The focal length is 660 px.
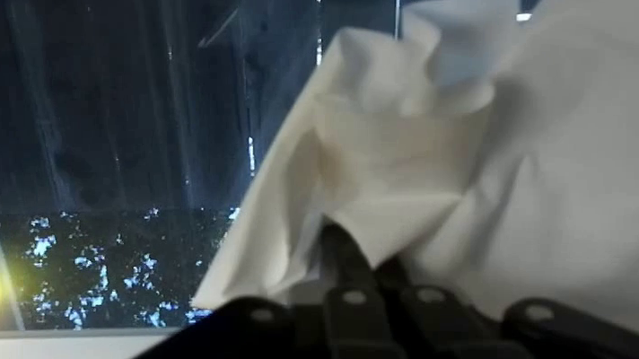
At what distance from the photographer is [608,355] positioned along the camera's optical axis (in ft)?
0.375

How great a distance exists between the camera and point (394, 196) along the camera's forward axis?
0.506 feet

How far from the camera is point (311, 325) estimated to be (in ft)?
0.414

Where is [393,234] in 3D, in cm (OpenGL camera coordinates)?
(1.6, -1.2, -15.0)

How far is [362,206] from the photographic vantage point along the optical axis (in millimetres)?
155

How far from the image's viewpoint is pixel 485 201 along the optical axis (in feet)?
0.511

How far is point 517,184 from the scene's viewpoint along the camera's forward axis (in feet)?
0.516

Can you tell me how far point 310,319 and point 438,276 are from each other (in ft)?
0.128

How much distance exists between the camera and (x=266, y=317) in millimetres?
117

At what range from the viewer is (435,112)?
148mm

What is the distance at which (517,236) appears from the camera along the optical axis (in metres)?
0.156

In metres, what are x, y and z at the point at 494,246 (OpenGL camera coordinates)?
(0.039, -0.015, -0.157)

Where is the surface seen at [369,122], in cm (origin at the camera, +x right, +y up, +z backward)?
(1.1, 1.3, -14.9)
